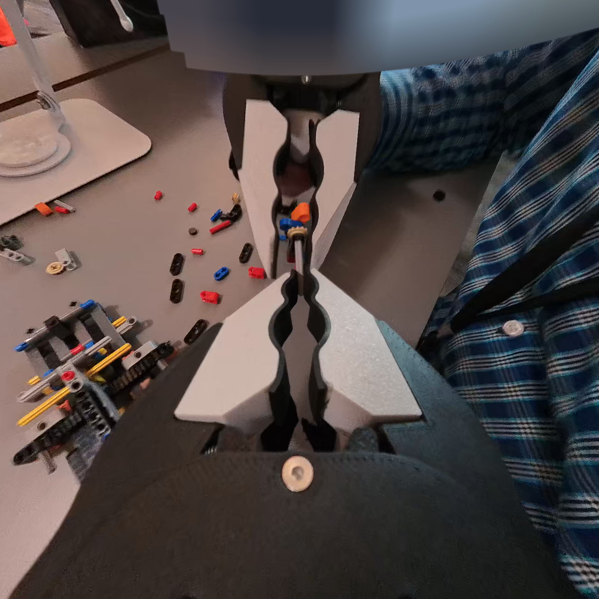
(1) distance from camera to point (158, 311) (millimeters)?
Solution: 215
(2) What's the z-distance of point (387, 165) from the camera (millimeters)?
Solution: 312
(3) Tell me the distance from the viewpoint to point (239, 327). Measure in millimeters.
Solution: 92
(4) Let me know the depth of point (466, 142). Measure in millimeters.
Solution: 308
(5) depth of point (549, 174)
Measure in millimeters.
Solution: 172
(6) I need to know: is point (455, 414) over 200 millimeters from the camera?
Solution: no
